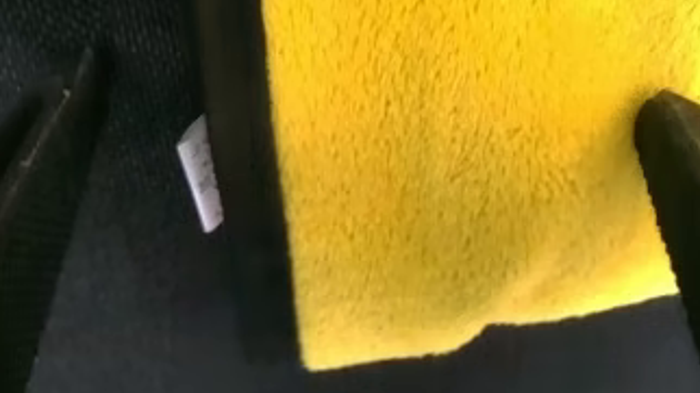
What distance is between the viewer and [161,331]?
0.154 meters

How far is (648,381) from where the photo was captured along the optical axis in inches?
8.14

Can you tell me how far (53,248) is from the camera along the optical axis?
0.100 m

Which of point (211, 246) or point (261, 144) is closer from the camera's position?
point (261, 144)

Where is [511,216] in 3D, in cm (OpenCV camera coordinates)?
(2.8, 0.3, 12.6)

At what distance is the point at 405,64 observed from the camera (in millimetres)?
112

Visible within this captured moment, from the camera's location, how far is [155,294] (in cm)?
14.8

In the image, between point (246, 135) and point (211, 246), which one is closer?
point (246, 135)

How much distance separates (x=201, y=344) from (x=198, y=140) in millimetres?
53

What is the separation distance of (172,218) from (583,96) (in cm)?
8.1

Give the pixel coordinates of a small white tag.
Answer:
(201, 176)

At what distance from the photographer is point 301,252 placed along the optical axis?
0.124 m

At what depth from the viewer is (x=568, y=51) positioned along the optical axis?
0.391ft

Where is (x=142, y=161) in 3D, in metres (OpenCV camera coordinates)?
(-0.040, -0.007, 0.131)

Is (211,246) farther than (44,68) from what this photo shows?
Yes

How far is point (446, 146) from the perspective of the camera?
0.120 metres
